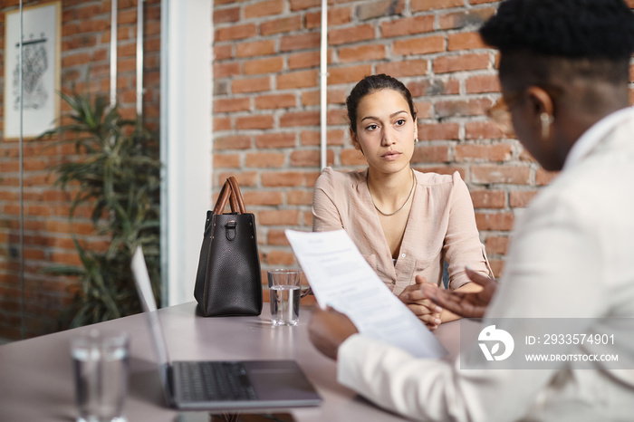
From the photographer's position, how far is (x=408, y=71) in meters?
2.38

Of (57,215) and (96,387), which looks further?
(57,215)

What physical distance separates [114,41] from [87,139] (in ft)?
1.74

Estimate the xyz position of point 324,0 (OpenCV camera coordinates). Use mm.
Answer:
(36, -989, 2547)

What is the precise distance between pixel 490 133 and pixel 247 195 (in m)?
1.24

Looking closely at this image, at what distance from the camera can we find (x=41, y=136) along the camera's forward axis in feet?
7.65

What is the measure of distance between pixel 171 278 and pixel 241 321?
169 cm

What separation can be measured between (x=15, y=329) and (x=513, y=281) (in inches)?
90.2

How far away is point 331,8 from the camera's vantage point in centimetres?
256

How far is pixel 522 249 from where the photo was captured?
2.07 ft

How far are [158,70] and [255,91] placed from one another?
1.79 feet

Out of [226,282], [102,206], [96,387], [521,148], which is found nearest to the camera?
[96,387]

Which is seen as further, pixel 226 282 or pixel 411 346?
pixel 226 282

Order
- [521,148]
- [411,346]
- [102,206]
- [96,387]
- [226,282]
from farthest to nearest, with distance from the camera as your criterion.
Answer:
1. [102,206]
2. [521,148]
3. [226,282]
4. [411,346]
5. [96,387]

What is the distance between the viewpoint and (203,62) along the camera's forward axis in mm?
2900

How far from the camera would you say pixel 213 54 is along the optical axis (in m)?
2.94

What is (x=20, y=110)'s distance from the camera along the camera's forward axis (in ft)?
7.34

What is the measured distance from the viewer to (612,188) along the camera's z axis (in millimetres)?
625

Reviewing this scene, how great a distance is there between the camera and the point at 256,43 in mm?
2779

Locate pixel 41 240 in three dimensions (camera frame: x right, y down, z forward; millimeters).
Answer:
(-1216, 130, 2391)

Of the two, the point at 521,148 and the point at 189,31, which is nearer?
the point at 521,148

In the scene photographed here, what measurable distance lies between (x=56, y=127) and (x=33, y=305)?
0.79 m

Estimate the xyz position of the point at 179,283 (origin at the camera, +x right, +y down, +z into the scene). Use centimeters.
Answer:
(-74, 39, 291)
